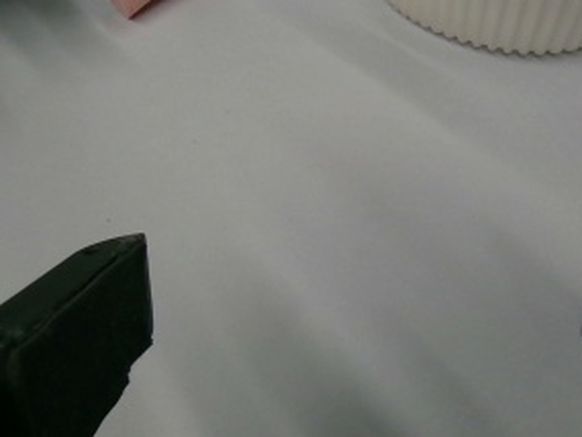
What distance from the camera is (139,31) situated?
10.61 inches

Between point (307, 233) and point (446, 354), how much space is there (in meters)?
0.065

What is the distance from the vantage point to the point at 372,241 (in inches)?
6.39

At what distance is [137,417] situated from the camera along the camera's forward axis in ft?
0.468

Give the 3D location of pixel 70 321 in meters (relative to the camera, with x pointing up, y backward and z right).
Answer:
(-0.015, -0.068, -0.033)

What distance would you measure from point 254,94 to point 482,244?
129mm

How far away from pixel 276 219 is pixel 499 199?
8.5 cm

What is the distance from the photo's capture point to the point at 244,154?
198 millimetres

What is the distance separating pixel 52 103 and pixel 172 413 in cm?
18.3

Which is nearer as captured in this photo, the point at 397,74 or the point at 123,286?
the point at 123,286

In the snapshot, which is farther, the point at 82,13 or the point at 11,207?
the point at 82,13

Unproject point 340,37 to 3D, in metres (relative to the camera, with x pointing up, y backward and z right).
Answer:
(0.096, -0.233, 0.026)

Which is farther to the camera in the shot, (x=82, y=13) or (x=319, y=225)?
(x=82, y=13)

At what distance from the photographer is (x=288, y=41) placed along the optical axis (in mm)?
239

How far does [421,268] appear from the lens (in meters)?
0.153

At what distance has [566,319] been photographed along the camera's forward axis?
5.27 inches

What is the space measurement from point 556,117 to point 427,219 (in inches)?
3.00

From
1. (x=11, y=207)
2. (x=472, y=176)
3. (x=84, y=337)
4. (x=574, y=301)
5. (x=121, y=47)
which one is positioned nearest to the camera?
(x=84, y=337)

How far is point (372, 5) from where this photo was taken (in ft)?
0.802

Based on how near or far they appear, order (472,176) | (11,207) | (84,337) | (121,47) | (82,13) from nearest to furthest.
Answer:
(84,337) < (472,176) < (11,207) < (121,47) < (82,13)

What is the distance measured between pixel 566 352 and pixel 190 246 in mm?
134

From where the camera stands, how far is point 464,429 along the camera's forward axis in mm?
123

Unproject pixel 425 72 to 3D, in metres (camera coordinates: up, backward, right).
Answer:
(0.070, -0.207, 0.065)
